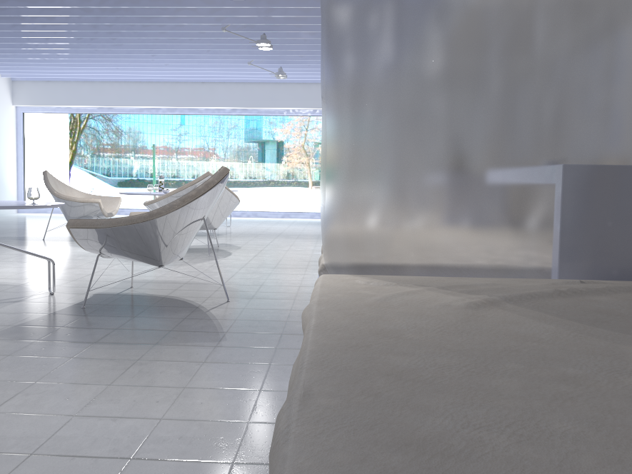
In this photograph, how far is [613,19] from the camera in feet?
6.46

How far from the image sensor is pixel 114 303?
3445mm

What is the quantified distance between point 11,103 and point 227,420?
11497mm

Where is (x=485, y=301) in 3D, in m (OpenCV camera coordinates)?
(0.38, 0.14, 1.43)

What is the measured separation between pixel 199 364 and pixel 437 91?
50.3 inches

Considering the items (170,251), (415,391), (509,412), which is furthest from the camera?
(170,251)

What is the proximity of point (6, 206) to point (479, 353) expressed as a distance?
9.06 ft

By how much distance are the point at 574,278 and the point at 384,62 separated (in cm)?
91

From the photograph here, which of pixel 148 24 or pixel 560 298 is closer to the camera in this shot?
pixel 560 298

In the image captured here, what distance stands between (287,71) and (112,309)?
25.1 feet

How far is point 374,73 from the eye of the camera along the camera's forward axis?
79.9 inches

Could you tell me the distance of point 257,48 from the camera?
8.52 metres

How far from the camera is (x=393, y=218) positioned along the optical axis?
2052 millimetres

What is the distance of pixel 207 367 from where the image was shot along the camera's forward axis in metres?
2.29

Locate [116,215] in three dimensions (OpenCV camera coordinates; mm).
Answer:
(-3720, -407, 11738)

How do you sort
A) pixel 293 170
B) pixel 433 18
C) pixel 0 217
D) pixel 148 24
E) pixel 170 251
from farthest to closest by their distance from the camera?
pixel 293 170 → pixel 0 217 → pixel 148 24 → pixel 170 251 → pixel 433 18

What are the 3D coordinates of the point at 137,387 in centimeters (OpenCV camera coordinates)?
(-58, 49, 206)

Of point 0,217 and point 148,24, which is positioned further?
point 0,217

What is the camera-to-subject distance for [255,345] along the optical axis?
2.61 metres

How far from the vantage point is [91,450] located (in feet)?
5.19

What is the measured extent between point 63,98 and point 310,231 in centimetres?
590

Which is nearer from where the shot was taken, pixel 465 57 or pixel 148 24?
pixel 465 57

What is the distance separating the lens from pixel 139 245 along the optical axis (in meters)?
3.25
